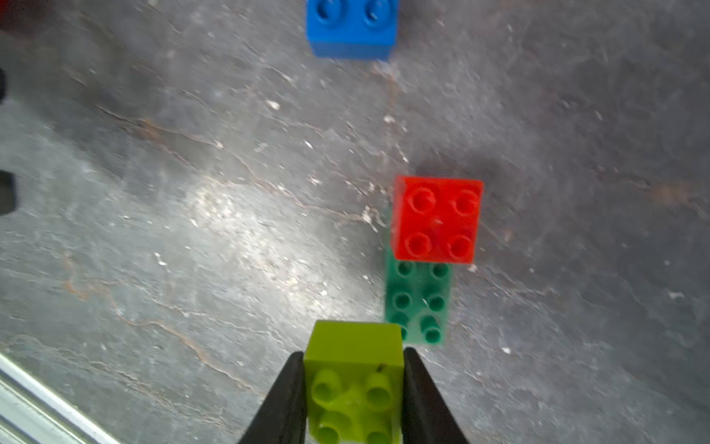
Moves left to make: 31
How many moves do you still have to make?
31 moves
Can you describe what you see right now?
I see a lime green toy brick held in a black gripper above a grey, marble-patterned surface, with a red brick on a dark green one and a blue brick further away.
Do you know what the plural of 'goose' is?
Geese
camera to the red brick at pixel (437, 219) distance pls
4.2 in
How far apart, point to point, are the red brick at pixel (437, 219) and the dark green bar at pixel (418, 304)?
1.9 in
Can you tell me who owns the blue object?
I can't tell who owns it from the picture.
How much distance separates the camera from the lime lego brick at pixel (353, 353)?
3.4 in
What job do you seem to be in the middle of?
Picking up or stacking toy bricks
